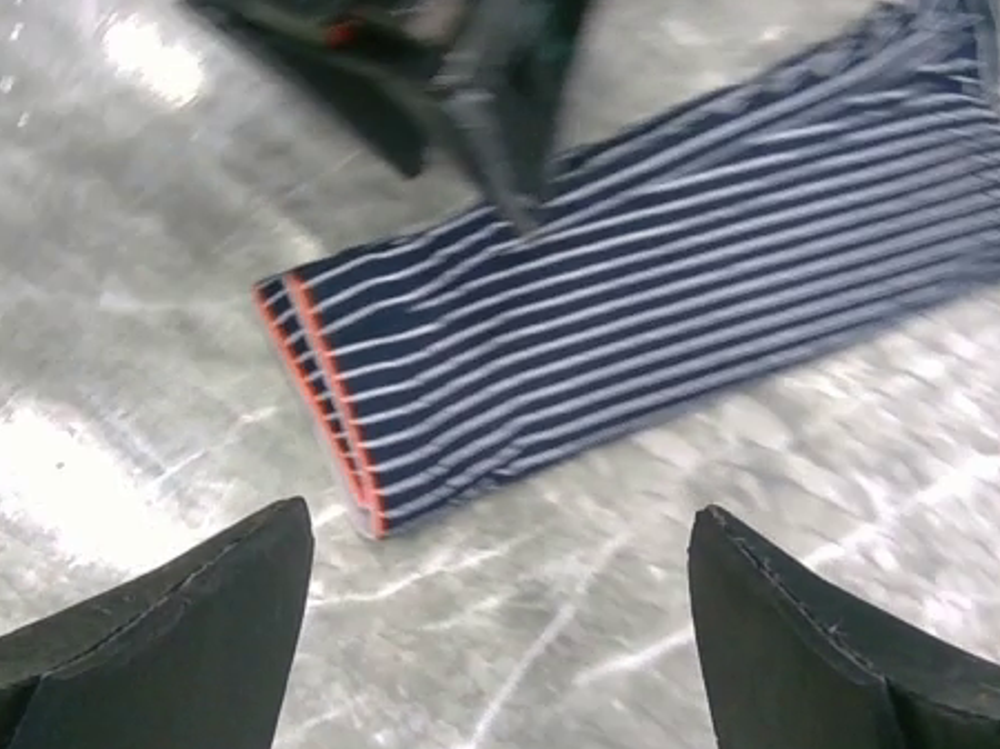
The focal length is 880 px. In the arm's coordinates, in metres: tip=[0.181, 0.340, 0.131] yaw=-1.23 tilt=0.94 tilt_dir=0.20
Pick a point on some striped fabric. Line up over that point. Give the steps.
Striped fabric: pixel (783, 216)
Spot straight below the gripper: (445, 499)
Error right in the picture: about 0.108 m
Error up in the picture: about 0.089 m
Picture right, in the arm's axes = (cos(yaw), sin(yaw)) = (cos(-1.23), sin(-1.23)) = (0.334, -0.942)
Picture up, in the arm's axes = (-sin(yaw), cos(yaw)) = (0.942, 0.334)
Move = error right * picture right + error up * picture up = 0.108 * (0.334, -0.942) + 0.089 * (0.942, 0.334) = (0.120, -0.072) m
Target = tip + move = (0.181, 0.340) + (0.120, -0.072) = (0.301, 0.268) m
Length of the move = sqrt(0.120^2 + (-0.072)^2) = 0.140 m
Lined up before moving (within 0.02 m)? 0.140 >= 0.02, so no
